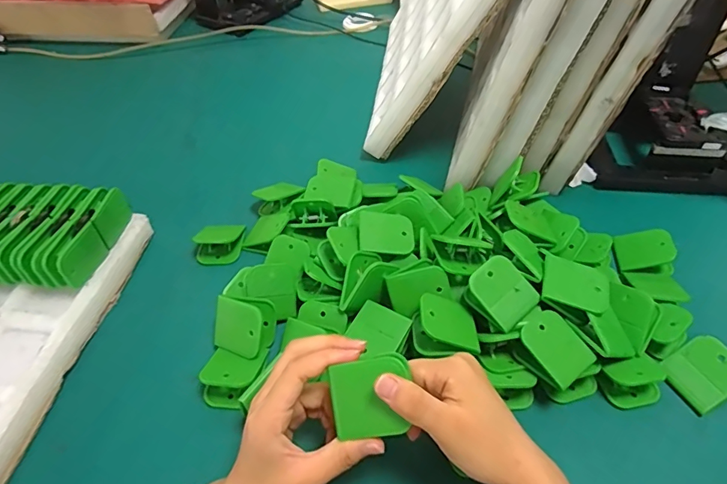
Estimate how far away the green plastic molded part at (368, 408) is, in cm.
30.6
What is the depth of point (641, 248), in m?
0.480
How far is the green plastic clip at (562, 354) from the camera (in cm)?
39.2
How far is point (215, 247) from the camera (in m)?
0.507
